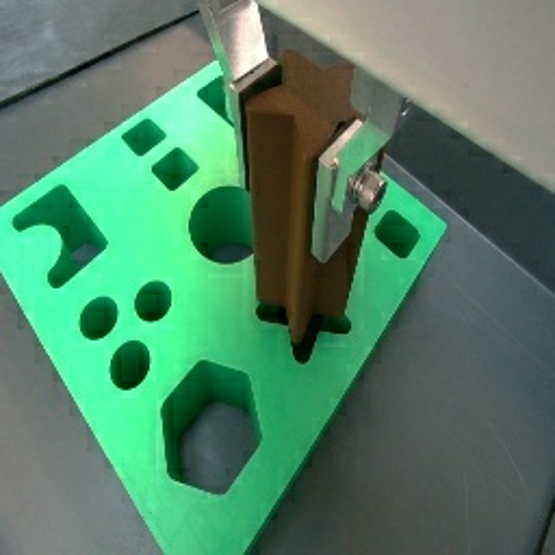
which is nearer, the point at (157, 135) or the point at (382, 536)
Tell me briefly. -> The point at (382, 536) is closer.
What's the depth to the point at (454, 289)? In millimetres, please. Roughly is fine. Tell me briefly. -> 274 millimeters, roughly.
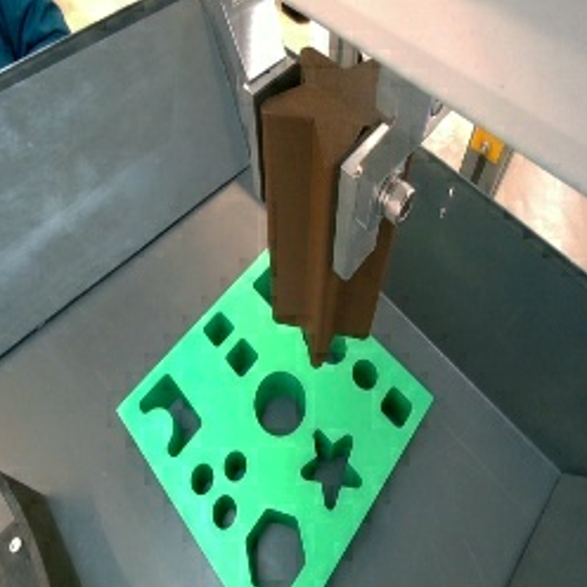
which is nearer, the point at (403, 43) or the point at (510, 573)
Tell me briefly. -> The point at (403, 43) is closer.
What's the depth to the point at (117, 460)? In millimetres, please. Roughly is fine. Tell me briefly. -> 393 millimeters, roughly.
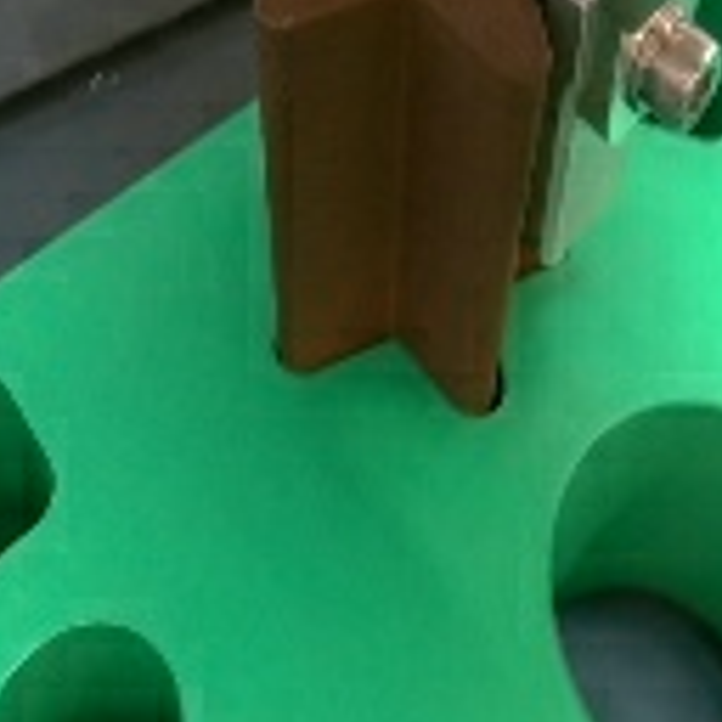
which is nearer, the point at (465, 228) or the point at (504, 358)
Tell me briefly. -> The point at (465, 228) is closer.
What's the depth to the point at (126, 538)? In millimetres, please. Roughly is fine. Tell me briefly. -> 128 millimeters, roughly.
